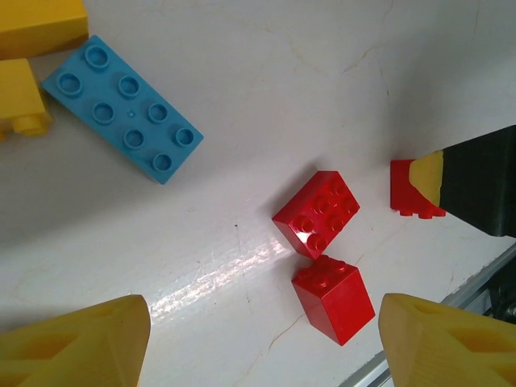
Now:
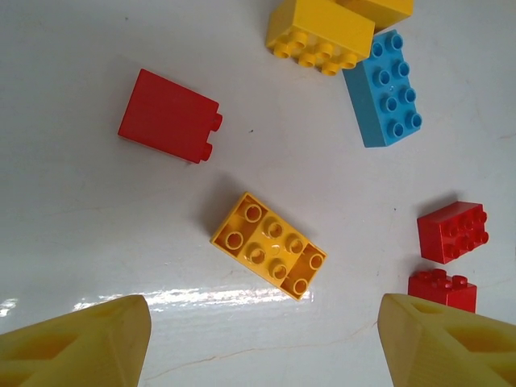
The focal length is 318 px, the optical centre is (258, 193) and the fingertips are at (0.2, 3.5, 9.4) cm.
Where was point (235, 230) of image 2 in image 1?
out of view
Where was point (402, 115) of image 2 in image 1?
[167, 136]
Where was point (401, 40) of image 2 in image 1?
[102, 51]
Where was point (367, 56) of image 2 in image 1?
[41, 109]
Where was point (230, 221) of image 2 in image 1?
out of view
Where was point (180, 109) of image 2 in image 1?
out of view
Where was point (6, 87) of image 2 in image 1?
out of view
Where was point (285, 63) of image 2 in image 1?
out of view
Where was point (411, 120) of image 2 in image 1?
[177, 140]
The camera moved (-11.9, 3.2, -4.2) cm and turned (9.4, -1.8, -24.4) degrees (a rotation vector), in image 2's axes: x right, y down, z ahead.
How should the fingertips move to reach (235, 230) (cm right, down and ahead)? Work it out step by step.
Same point in image 1: out of view, so can't triangulate
Depth ≈ 15.9 cm
Right of the camera = (x - centre x) * depth / focal length = (235 - 258) * 15.9 / 318 = -1.1 cm
Down from the camera = (y - centre y) * depth / focal length = (230 - 193) * 15.9 / 318 = 1.9 cm
From the fingertips = (right, down, depth) - fingertips = (-1.1, 1.9, 15.9) - (0.2, 3.5, 9.4) = (-1.3, -1.6, 6.5) cm
If I closed now, would that point be between the fingertips? no
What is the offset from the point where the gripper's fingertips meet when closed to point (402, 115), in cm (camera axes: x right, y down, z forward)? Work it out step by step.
Same point in image 1: (167, 136)
Lens distortion: small
With the camera's turn undone = (167, 136) rotated by (-9.4, 1.8, 24.4) degrees = (199, 158)
Parallax in x = 199 - 402 = -203 px
Pixels from centre = 199 - 258 = -59 px
Depth = (focal length * move right - pixels from centre * move ahead) / parallax = (318 * (-11.9) - (-59) * (-4.2)) / (-203) = (-3784.2 - 247.8) / (-203) = -4032 / (-203) = 19.9 cm
Right of the camera = (x - centre x) * depth / focal length = (402 - 258) * 19.9 / 318 = 9.0 cm
Down from the camera = (y - centre y) * depth / focal length = (115 - 193) * 19.9 / 318 = -4.9 cm
From the fingertips = (right, down, depth) - fingertips = (9.0, -4.9, 19.9) - (0.2, 3.5, 9.4) = (8.8, -8.4, 10.5) cm
If I closed now, would that point be between the fingertips? no
